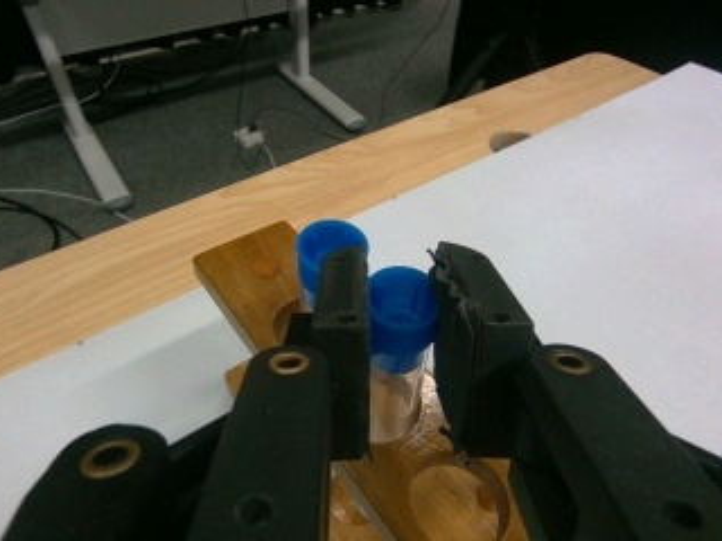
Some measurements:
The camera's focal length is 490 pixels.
1. What's the camera depth reading for the point at (131, 116) (inches)? Digits only.
61.8
2. Which is closer: the point at (247, 111), the point at (41, 355)?
point at (41, 355)
3. If I drew a straight line from the point at (247, 111) to the point at (635, 165), how long would it be (inches)? Digits only.
57.1
4. What depth does the camera see the point at (364, 77) at (inches)? Digits only.
72.1
5. So how far away from us is the point at (366, 181) in this picture (inches)? Digits only.
14.5
6. Which is further off, the point at (687, 359) or the point at (635, 165)?
point at (635, 165)
7. Report the point-to-point distance between the point at (131, 116) and the point at (366, 181). Answer in inches. Digits only.
58.3
